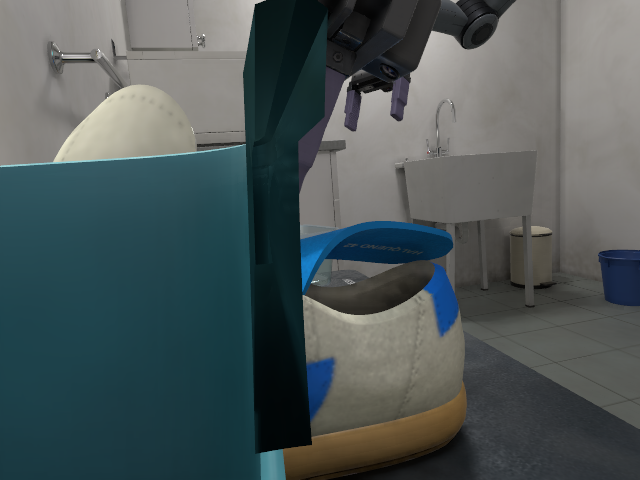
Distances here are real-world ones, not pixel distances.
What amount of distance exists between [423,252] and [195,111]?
1.042 metres

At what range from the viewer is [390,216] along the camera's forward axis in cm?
267.5

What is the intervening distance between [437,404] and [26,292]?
0.167 meters

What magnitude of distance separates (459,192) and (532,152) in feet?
1.514

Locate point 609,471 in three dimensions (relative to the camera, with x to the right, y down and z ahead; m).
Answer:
(0.123, 0.098, 0.178)

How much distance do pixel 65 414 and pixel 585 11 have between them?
340.0 centimetres

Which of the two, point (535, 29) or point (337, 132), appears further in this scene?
point (535, 29)

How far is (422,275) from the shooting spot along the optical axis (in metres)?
0.225

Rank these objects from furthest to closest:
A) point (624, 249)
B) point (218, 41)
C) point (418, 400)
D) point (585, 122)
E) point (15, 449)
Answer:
1. point (585, 122)
2. point (624, 249)
3. point (218, 41)
4. point (418, 400)
5. point (15, 449)

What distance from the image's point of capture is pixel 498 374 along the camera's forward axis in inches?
10.59

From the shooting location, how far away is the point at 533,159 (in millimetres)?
2190

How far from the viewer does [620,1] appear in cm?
240.8

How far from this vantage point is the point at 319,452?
0.177 meters

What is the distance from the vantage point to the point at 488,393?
24.7 centimetres

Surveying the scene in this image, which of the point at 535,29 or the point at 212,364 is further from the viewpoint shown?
the point at 535,29

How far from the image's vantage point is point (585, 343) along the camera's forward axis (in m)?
1.821

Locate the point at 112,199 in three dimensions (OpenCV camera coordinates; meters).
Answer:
(-0.052, -0.010, 0.105)

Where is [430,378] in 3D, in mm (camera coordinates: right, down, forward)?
(49, 62, 187)

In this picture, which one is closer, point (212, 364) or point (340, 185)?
point (212, 364)

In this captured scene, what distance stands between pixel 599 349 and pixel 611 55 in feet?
5.962

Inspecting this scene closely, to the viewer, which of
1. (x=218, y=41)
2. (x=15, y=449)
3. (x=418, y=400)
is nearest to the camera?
(x=15, y=449)

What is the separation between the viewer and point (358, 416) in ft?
0.590

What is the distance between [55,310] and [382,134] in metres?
2.623
